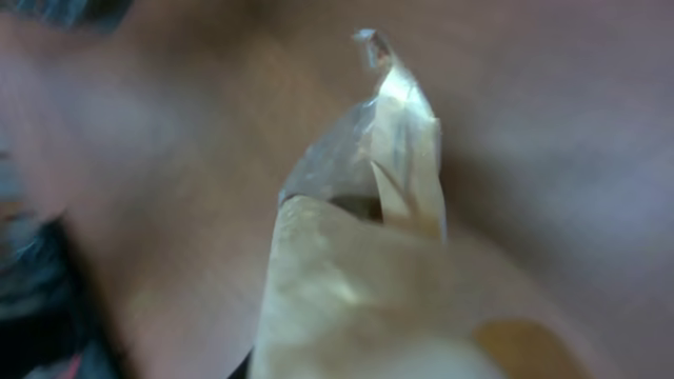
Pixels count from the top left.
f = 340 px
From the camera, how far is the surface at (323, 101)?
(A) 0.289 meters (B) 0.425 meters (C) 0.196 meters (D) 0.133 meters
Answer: (A)
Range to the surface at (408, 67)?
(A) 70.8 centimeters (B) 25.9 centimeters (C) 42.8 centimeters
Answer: (B)
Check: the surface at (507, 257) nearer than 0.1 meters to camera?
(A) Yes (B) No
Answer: (B)
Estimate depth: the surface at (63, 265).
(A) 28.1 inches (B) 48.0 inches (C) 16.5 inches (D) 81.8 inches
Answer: (C)
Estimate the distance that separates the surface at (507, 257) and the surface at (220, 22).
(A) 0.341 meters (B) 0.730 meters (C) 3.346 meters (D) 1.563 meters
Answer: (A)
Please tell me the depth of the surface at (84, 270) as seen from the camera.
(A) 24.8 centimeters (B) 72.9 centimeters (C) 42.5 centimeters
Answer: (C)
